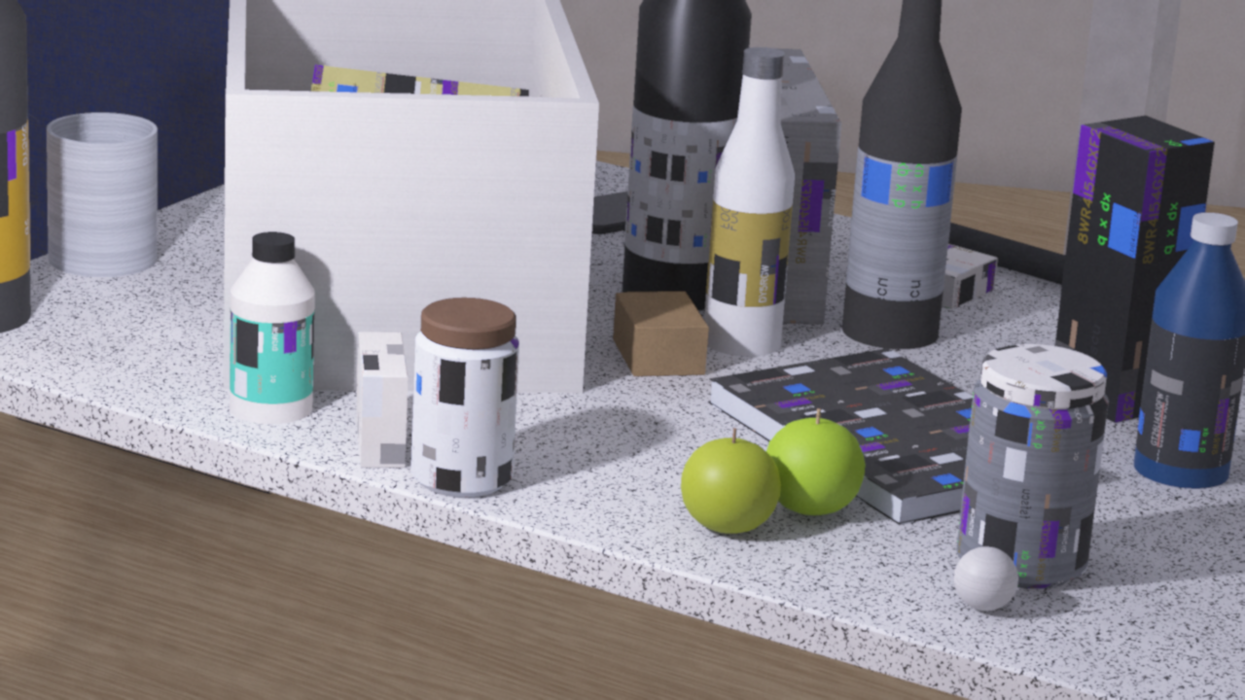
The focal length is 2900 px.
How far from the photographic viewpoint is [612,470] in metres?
1.993

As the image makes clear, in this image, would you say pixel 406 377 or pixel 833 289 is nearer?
pixel 406 377

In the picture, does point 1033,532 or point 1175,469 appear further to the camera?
point 1175,469

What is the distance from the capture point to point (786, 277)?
7.278 feet

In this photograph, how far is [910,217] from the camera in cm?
220.7

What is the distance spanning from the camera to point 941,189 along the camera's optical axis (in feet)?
7.247

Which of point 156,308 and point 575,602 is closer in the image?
point 156,308

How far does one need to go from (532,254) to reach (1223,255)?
48.4cm

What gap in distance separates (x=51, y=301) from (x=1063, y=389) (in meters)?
0.837

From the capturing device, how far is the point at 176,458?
2029mm

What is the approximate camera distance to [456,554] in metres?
3.543

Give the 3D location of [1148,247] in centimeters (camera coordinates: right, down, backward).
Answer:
(37.7, -7.4, -208.5)

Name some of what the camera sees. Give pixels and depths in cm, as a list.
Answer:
- box (659,333): 215.0 cm

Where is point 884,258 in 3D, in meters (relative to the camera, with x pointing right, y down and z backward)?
(0.200, -0.070, -2.222)

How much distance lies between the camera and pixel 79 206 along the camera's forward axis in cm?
227.4

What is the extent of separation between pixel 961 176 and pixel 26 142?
3129 millimetres

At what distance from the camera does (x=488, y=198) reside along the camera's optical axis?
2.061 metres

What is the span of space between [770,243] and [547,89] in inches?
9.19
